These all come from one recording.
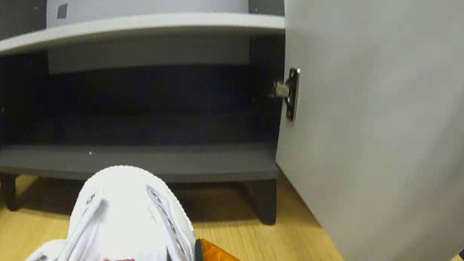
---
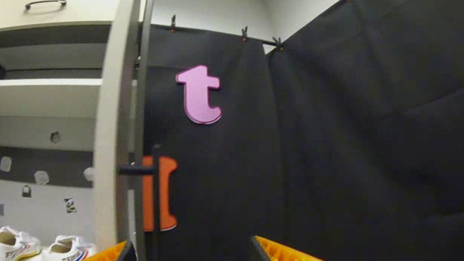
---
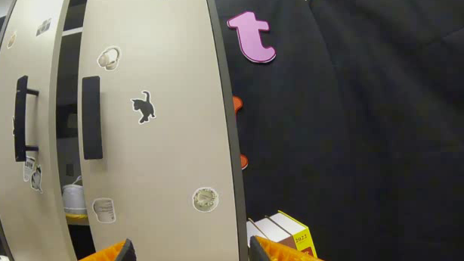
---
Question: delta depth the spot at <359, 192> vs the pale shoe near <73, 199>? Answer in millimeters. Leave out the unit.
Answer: 495

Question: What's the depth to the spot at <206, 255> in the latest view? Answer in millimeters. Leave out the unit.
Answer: 387

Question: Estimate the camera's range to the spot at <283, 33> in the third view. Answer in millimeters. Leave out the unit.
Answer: 1008

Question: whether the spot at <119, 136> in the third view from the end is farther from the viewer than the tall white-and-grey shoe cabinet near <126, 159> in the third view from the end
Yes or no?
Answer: Yes

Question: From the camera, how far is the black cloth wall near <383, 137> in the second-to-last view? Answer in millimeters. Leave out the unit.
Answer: 652

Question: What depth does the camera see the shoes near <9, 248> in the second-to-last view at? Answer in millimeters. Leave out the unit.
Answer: 270

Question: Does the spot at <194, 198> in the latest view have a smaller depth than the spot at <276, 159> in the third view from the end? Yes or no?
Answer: No

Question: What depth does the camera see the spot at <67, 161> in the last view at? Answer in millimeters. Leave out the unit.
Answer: 600

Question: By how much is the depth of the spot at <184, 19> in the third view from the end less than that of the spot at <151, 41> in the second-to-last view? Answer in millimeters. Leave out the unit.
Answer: 728

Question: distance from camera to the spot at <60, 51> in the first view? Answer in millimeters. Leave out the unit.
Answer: 444

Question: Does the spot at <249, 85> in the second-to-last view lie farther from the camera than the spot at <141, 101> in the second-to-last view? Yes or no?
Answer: Yes

